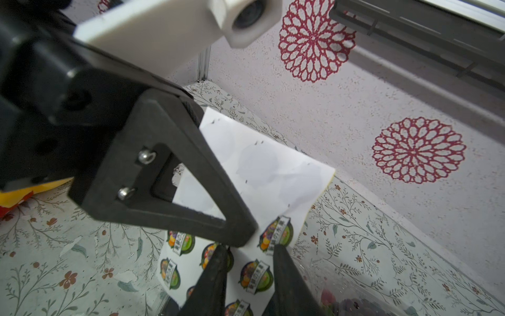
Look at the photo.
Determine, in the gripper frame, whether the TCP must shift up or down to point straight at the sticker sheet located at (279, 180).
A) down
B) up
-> B)
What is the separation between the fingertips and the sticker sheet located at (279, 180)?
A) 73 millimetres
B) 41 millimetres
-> B)
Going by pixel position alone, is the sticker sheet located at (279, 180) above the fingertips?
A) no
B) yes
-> B)
